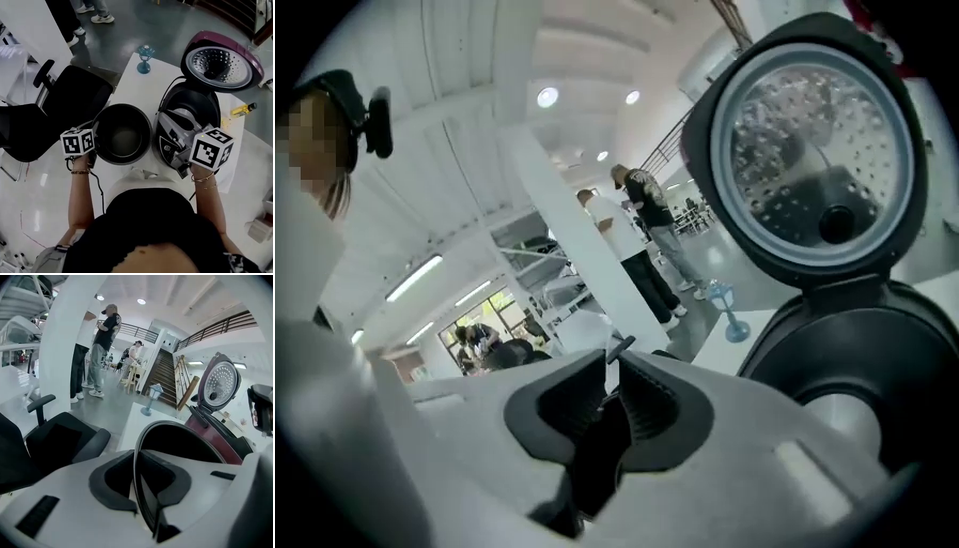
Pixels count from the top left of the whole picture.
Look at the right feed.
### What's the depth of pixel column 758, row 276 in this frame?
About 1205 mm.

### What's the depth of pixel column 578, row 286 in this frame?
About 1337 mm.

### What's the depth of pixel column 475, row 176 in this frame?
About 1423 mm.

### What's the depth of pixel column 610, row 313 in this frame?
About 1124 mm.

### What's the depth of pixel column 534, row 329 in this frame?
About 2805 mm.

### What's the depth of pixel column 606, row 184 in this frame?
About 6668 mm.

